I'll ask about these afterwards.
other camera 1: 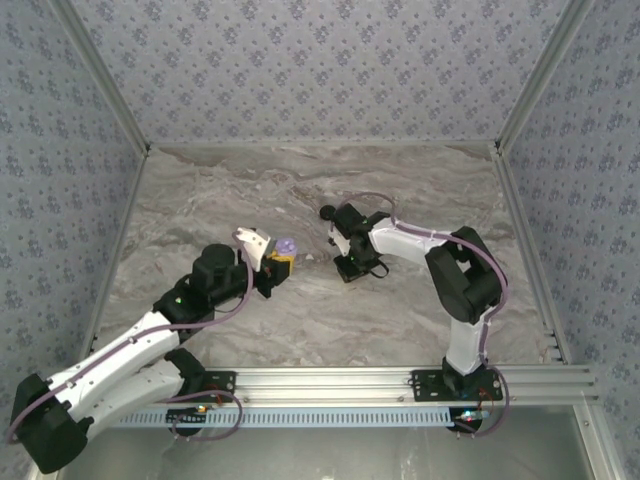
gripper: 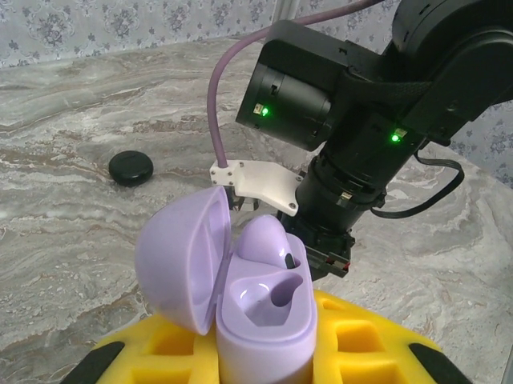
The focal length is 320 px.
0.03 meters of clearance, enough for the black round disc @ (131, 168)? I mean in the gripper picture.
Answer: no
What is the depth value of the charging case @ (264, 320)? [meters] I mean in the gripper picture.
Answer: 0.066 meters
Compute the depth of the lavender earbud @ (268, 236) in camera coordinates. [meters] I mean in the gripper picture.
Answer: 0.078 meters
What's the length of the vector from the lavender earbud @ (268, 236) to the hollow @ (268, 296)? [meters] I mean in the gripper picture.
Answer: 0.014 meters
